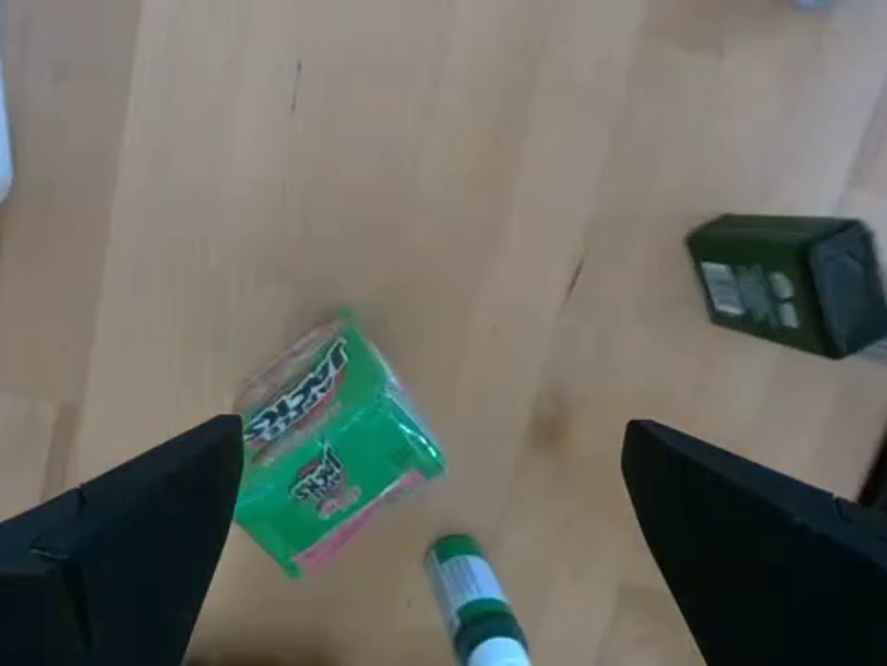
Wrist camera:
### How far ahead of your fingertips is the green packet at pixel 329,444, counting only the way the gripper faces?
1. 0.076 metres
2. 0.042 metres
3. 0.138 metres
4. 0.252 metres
1

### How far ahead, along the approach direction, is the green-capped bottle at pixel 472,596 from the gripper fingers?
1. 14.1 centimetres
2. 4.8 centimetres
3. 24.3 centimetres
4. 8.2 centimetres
1

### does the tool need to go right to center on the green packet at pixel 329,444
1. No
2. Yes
1

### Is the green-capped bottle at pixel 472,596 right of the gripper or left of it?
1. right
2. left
1

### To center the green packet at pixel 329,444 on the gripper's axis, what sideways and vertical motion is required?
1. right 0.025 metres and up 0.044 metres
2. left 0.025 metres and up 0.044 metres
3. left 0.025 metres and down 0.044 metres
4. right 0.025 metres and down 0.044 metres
3

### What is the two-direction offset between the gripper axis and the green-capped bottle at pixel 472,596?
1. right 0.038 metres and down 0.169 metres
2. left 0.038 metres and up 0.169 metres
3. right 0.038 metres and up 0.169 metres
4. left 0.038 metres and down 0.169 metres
1

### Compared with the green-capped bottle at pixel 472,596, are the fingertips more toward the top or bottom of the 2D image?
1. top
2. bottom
1

